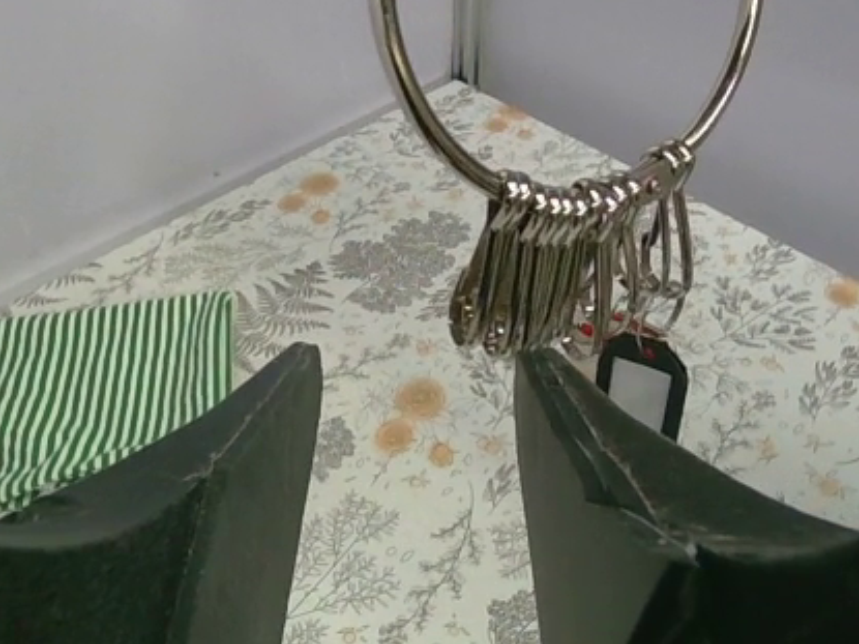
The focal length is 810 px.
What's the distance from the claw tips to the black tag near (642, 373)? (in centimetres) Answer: 7.0 centimetres
